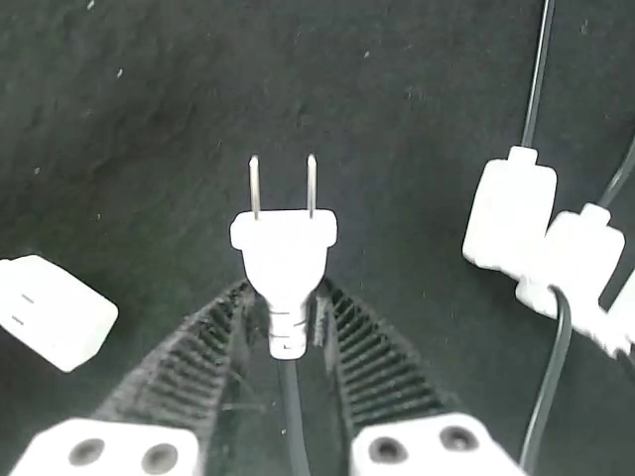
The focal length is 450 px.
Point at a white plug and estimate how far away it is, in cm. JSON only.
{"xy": [283, 243], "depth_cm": 11.8}
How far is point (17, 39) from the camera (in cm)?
19.1
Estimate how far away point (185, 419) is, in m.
0.080
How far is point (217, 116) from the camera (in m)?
0.204
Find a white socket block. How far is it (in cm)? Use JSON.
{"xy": [512, 207], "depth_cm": 20.4}
